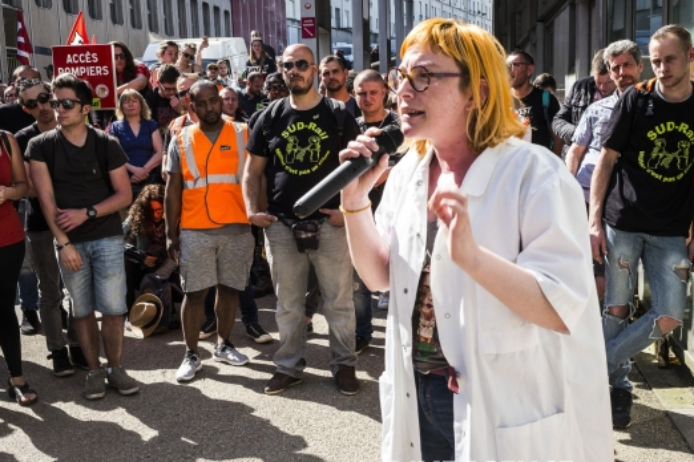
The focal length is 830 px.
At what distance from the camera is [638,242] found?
184 inches

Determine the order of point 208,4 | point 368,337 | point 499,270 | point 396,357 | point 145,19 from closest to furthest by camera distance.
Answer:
point 499,270, point 396,357, point 368,337, point 145,19, point 208,4

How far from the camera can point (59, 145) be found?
5.42m

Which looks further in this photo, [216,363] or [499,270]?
[216,363]

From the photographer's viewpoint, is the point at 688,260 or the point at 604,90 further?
the point at 604,90

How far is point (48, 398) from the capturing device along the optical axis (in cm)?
552

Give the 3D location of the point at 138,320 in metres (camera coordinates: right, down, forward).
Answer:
(-1.73, 0.75, 6.87)

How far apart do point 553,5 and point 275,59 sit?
501 cm

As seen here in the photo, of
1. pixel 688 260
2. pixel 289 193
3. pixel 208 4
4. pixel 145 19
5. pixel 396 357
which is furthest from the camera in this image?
pixel 208 4

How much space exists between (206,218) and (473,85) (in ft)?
12.6

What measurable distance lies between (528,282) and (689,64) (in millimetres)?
3018

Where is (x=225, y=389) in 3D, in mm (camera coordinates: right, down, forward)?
(-820, 1071, 5560)

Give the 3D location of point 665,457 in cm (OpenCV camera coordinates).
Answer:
(162, 115, 422)

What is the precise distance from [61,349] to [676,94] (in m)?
4.47

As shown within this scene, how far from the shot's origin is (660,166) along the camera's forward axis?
4567 mm

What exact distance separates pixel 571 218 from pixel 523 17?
20.4 m

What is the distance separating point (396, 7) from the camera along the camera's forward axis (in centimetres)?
3322

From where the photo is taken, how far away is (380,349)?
21.0 ft

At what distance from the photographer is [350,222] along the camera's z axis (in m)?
2.45

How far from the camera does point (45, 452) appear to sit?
463 centimetres

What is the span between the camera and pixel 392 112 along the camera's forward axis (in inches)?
274

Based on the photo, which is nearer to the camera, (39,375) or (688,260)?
(688,260)

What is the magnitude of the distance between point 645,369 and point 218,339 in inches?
119
